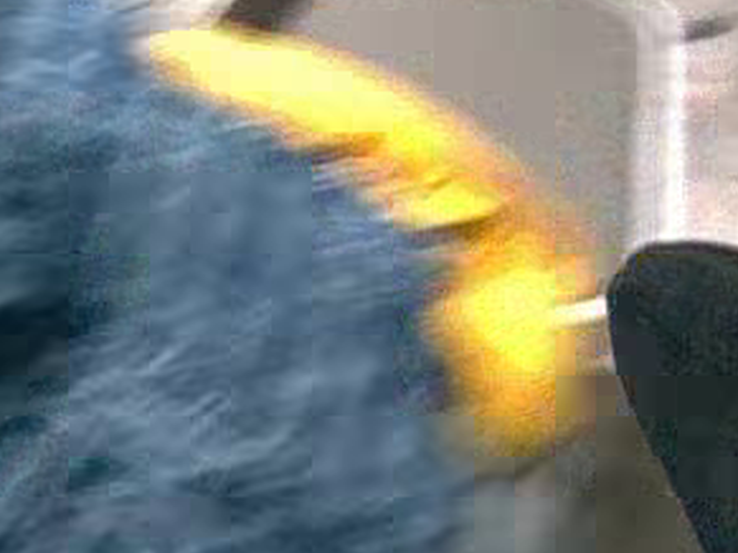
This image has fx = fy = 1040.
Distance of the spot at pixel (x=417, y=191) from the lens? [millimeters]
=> I'd estimate 318 millimeters.
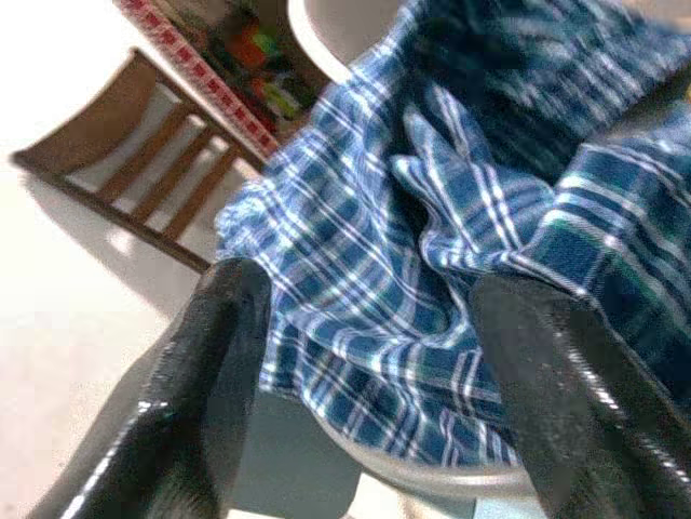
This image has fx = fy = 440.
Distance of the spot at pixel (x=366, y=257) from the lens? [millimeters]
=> I'd estimate 184 millimeters.
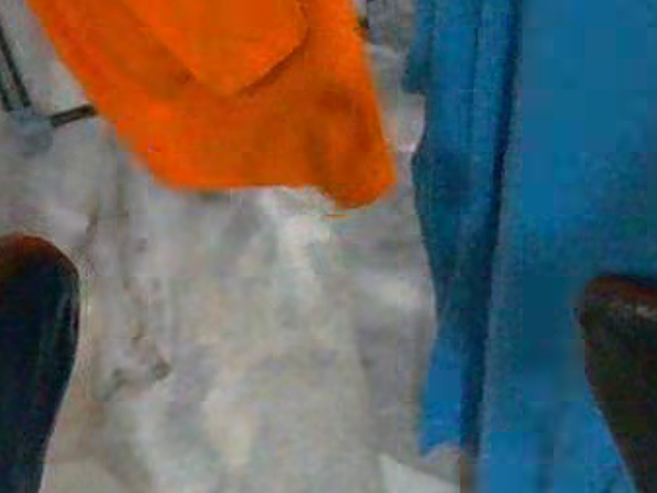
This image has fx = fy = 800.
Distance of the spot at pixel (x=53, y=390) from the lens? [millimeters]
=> I'd estimate 89 millimeters.
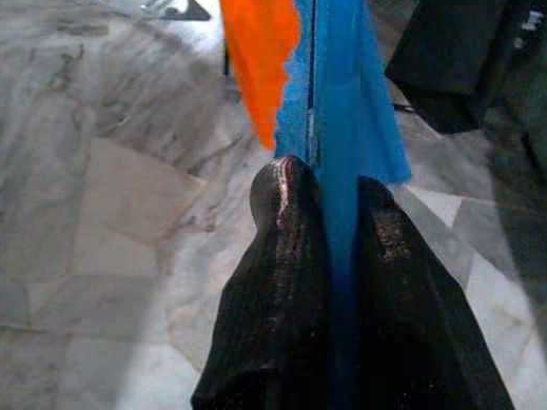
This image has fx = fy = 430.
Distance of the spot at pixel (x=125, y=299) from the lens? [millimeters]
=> I'd estimate 841 millimeters.
